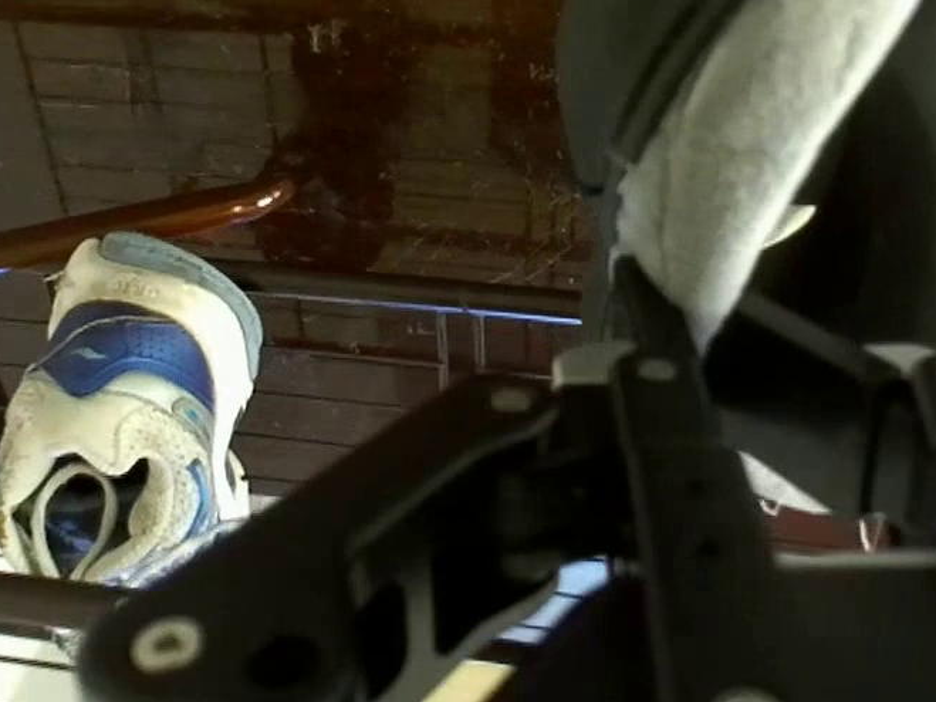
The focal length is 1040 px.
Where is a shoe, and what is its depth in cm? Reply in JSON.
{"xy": [122, 489], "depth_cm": 42.8}
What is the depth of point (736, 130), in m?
0.128
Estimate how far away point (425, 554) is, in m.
0.103
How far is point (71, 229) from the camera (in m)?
0.464
